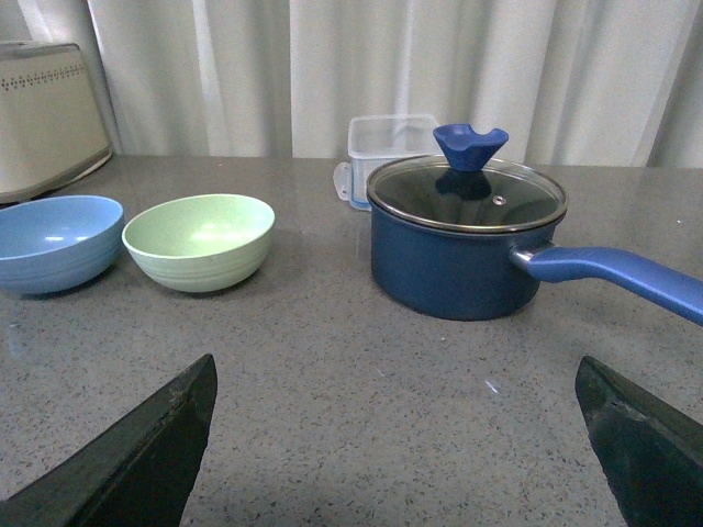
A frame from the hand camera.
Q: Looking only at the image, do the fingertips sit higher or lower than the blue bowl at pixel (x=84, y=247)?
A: Lower.
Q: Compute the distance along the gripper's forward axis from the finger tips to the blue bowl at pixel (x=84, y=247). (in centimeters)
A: About 25.4 centimetres.
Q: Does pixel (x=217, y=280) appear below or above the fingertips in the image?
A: Above.
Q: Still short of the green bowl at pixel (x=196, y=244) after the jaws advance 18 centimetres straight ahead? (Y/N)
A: Y.
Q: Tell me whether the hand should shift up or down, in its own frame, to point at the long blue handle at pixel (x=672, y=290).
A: Down.
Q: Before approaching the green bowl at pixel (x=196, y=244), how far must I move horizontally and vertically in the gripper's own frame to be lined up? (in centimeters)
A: Left: 16.9 centimetres and down: 13.3 centimetres.
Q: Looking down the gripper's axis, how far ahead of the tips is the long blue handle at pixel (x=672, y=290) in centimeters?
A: About 12.3 centimetres.
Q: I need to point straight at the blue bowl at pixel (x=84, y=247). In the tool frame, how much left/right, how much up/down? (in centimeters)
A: Left: 23.8 centimetres and down: 10.1 centimetres.
